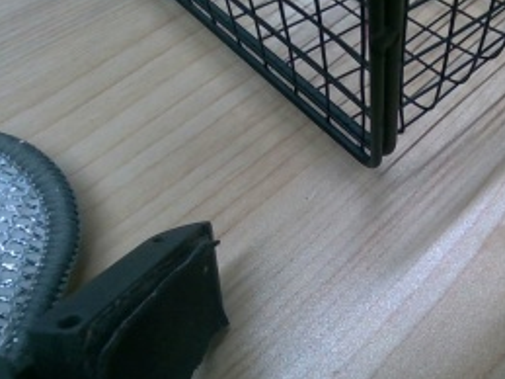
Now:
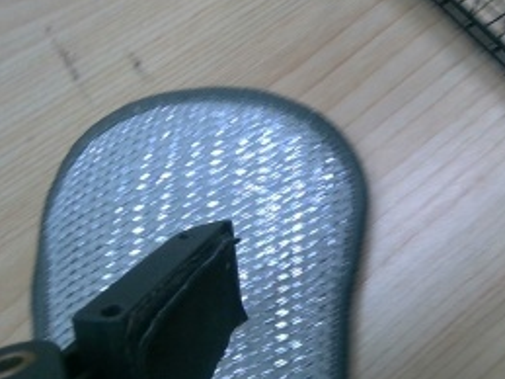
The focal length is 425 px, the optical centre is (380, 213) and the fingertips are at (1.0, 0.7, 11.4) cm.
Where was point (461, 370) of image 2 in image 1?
out of view
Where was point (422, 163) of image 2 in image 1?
[175, 200]
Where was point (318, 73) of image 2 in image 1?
[67, 106]
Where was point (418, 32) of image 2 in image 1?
[195, 57]
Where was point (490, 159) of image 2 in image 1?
[260, 190]
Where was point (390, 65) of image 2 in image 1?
[156, 93]
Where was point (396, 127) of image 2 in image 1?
[150, 162]
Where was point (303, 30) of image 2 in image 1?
[58, 60]
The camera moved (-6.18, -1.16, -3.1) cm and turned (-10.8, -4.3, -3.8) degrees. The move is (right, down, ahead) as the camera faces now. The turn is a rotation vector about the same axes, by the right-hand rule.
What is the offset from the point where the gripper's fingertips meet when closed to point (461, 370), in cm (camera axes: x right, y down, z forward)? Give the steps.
Match in image 1: out of view, so can't triangulate
Estimated depth ≈ 13.3 cm
Right of the camera = (x - centre x) × depth / focal length = (461 - 380) × 13.3 / 425 = 2.5 cm
Down from the camera = (y - centre y) × depth / focal length = (370 - 213) × 13.3 / 425 = 4.9 cm
Offset = (right, down, depth) - fingertips = (2.5, 4.9, 13.3) - (1.0, 0.7, 11.4) = (1.5, 4.2, 1.9) cm
Between the fingers? no
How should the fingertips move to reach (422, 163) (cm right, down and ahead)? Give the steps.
Match in image 1: (175, 200)
Lens distortion: small
Corrected for the turn = (175, 200) rotated by (10.8, 4.3, 3.8) degrees = (212, 108)
Disparity in x = 212 - 422 = -210 px
Pixels from centre = 212 - 380 = -168 px
Depth = (focal length × move right - pixels from centre × move ahead) / disparity = (425 × (-6.18) - (-168) × (-3.1)) / (-210) = (-2626.5 - 520.8) / (-210) = -3147.3 / (-210) = 15.0 cm
Right of the camera = (x - centre x) × depth / focal length = (422 - 380) × 15.0 / 425 = 1.5 cm
Down from the camera = (y - centre y) × depth / focal length = (163 - 213) × 15.0 / 425 = -1.8 cm
Offset = (right, down, depth) - fingertips = (1.5, -1.8, 15.0) - (1.0, 0.7, 11.4) = (0.5, -2.5, 3.6) cm
Between the fingers? no
